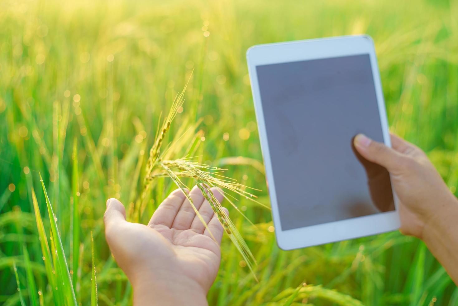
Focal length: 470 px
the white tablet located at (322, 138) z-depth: 46.1 cm
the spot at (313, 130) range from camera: 45.8 cm
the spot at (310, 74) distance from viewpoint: 46.3 cm
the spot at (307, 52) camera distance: 46.5 cm
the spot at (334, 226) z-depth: 45.1 cm
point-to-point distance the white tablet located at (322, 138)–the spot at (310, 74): 6.4 cm
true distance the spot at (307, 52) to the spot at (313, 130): 7.8 cm
